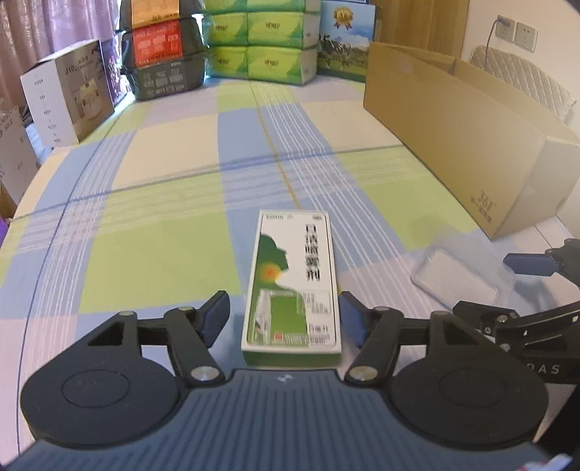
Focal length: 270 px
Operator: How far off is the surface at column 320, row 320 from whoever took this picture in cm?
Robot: 14.0
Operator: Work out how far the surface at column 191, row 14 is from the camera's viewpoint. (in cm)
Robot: 39.5
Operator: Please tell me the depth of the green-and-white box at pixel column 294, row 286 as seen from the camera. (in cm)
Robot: 15.7
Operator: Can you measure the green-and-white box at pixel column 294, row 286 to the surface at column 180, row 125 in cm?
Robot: 35.7
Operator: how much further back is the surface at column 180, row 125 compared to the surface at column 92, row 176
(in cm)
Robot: 8.6
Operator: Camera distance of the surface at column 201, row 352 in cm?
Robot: 7.0
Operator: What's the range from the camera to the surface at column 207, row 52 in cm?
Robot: 48.1
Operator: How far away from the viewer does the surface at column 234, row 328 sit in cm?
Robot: 17.6
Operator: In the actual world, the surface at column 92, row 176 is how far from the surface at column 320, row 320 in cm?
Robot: 35.7
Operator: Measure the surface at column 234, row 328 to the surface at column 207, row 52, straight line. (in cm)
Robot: 56.3
